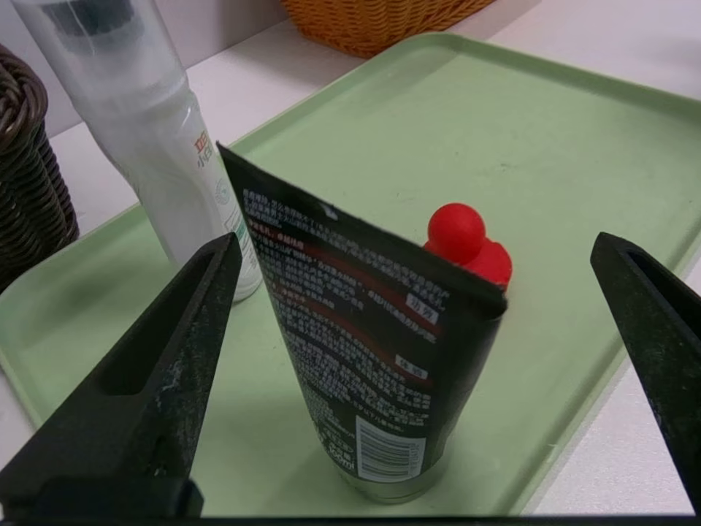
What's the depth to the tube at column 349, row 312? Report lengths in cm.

11.0 centimeters

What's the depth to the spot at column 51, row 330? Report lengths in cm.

25.3 centimeters

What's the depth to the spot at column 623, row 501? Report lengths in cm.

16.6 centimeters

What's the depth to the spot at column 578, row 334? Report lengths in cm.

20.8 centimeters

